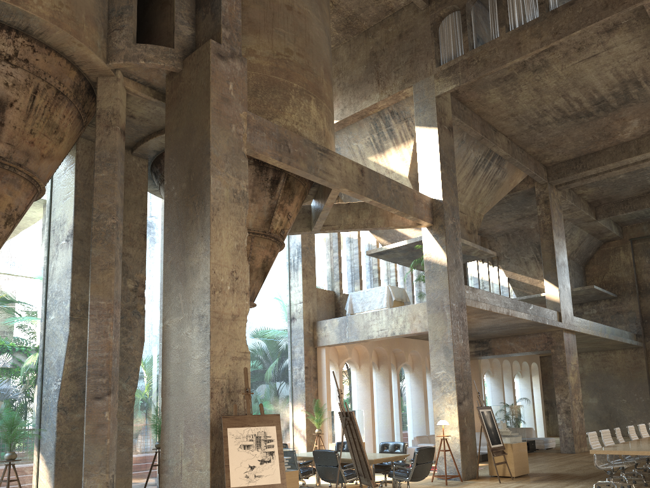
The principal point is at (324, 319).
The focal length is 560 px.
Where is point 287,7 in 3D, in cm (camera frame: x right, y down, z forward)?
(-69, -570, 1021)

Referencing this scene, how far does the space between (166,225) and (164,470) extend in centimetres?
329

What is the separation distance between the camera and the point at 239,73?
25.3 feet

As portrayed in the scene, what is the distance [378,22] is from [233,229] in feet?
33.5

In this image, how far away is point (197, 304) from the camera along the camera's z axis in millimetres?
7026

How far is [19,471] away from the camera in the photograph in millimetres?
34968

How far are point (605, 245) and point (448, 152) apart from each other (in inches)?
635

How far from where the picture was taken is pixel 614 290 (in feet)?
83.4

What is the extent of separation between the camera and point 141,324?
9988 millimetres

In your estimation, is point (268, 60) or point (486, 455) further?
point (486, 455)

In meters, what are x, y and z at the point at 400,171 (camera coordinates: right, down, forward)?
(2.08, -4.08, 15.43)

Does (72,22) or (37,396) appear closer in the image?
(72,22)

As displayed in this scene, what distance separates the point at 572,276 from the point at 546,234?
24.5 feet

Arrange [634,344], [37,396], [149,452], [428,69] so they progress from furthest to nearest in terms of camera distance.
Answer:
[149,452] → [37,396] → [634,344] → [428,69]

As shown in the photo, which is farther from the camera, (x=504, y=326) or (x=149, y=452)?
(x=149, y=452)

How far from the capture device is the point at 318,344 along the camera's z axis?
1553 cm

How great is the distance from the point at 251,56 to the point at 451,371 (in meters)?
7.42

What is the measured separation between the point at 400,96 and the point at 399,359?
26.9 feet

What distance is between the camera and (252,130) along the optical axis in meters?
8.97

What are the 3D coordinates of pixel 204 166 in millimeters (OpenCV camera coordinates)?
(-1554, -1971, 7208)

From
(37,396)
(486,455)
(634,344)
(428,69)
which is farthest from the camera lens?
(37,396)

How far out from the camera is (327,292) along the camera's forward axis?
650 inches

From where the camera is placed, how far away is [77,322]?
915 centimetres
